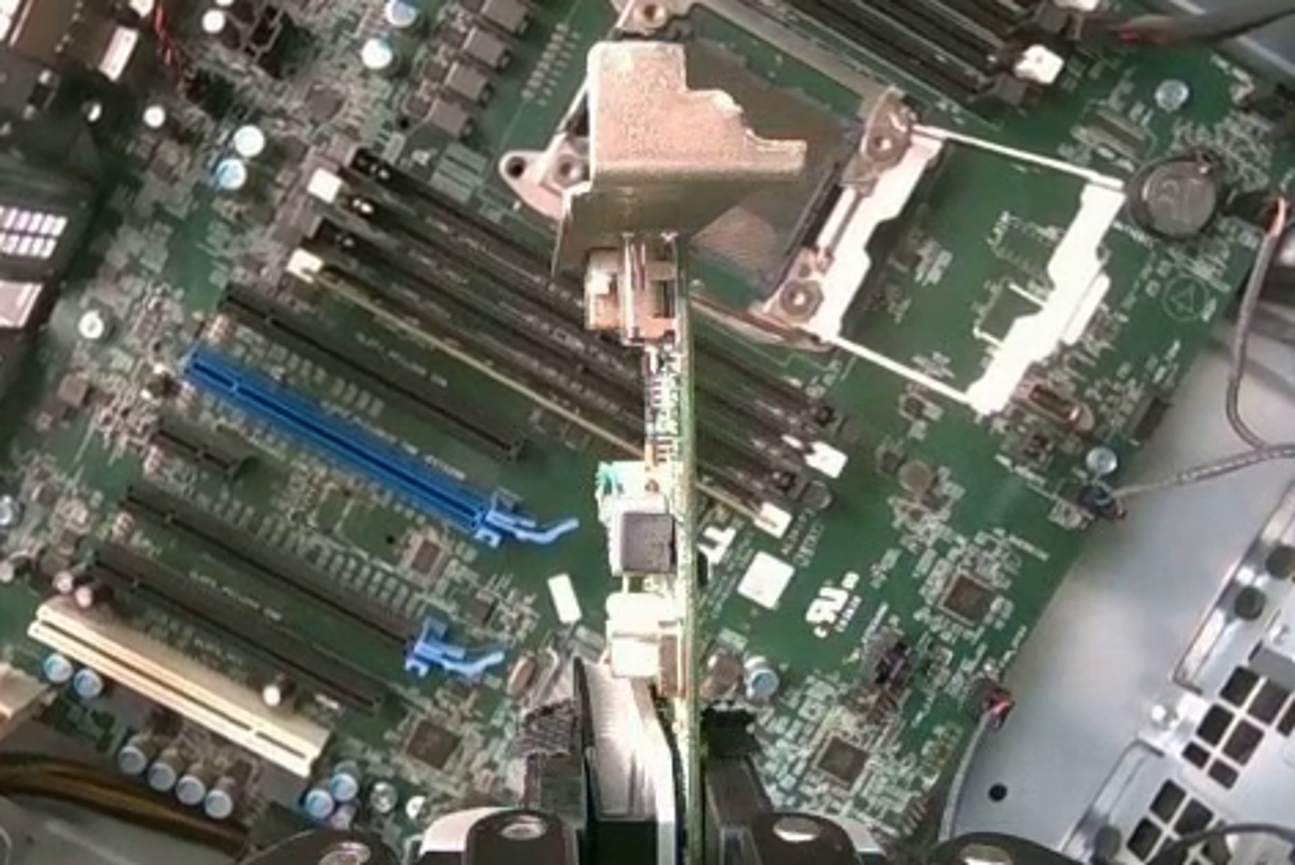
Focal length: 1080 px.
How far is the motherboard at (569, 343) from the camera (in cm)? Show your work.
True size ≈ 28.1 cm
Edge pixels: (144, 113), (1046, 602)
Apparent size = √((1046 - 144)² + (602 - 113)²) = 1026 px
Distance = focal length × true size / apparent size = 1080 × 28.1 / 1026 = 29.6 cm
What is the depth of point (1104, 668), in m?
0.328
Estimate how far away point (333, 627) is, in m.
0.306
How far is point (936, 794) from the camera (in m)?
0.314
